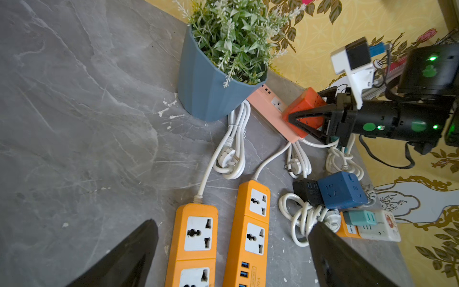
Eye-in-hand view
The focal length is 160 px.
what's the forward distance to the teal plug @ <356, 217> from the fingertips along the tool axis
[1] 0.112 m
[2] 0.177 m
2
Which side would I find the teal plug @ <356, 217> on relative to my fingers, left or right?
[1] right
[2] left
1
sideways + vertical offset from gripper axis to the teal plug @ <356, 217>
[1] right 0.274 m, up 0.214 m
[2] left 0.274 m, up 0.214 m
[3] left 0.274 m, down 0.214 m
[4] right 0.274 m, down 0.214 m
4
